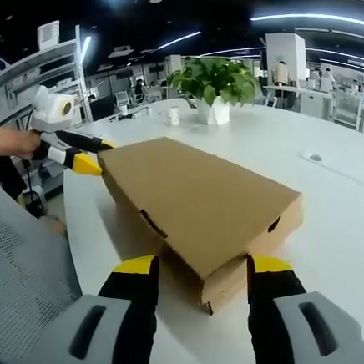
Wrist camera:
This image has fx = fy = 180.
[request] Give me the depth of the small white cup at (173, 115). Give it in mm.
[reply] It's about 768 mm away.
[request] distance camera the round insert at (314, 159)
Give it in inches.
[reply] The round insert at (314, 159) sits about 15.2 in away.
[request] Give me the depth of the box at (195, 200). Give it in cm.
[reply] Roughly 14.5 cm.
